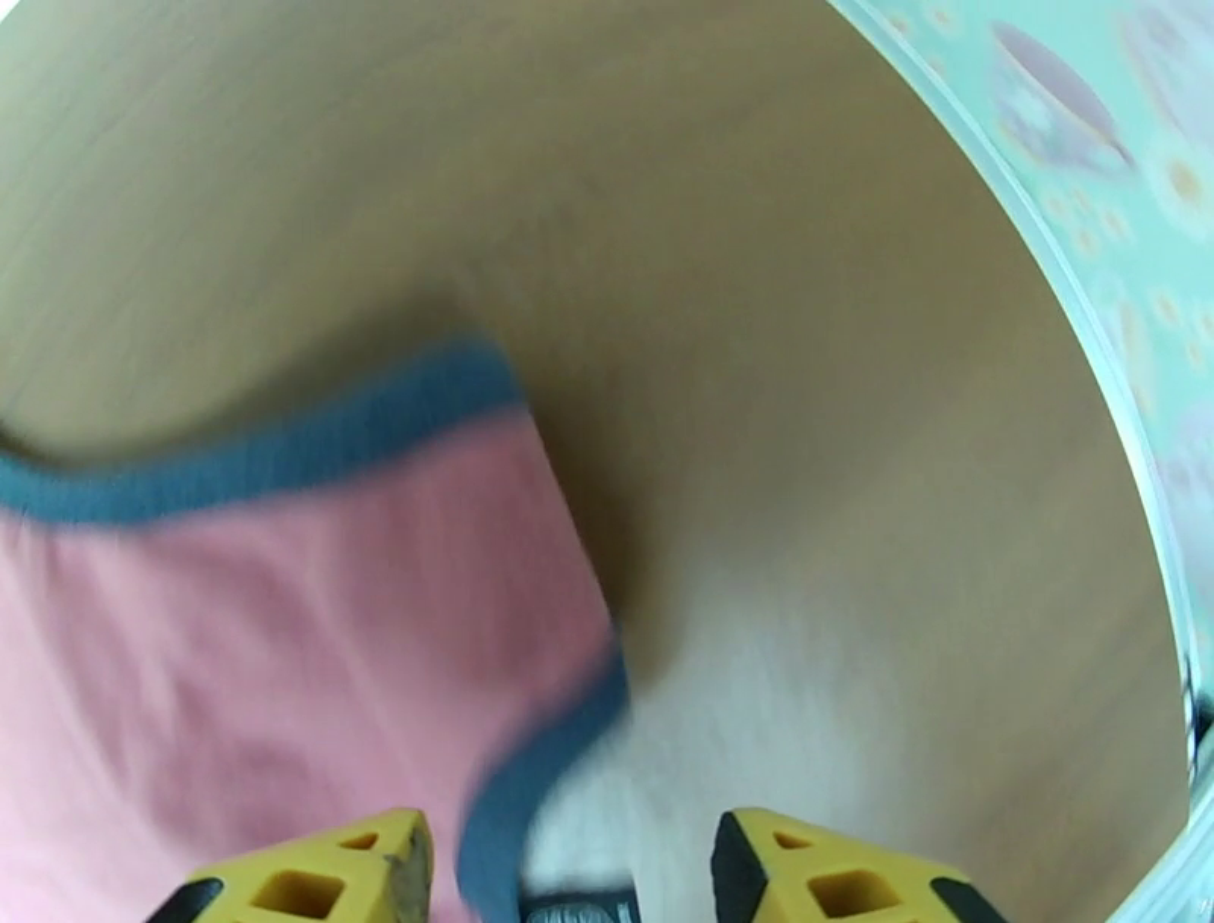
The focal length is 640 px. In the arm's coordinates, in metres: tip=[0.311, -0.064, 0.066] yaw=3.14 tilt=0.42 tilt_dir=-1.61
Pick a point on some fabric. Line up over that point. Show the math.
Fabric: at (322, 620)
Spot straight below the gripper: (596, 709)
Error right in the picture ≈ -0.064 m
Error up in the picture ≈ 0.020 m
Picture right, in the arm's axes = (cos(yaw), sin(yaw)) = (cos(3.14), sin(3.14)) = (-1.000, 0.002)
Picture up, in the arm's axes = (-sin(yaw), cos(yaw)) = (-0.002, -1.000)
Move = error right × picture right + error up × picture up = -0.064 × (-1.000, 0.002) + 0.020 × (-0.002, -1.000) = (0.064, -0.020) m
Target = tip + move = (0.311, -0.064) + (0.064, -0.020) = (0.375, -0.084) m
Length of the move = √(0.064² + (-0.020)²) = 0.067 m
Already lined up (within 0.02 m)? 0.067 ≥ 0.02, so no
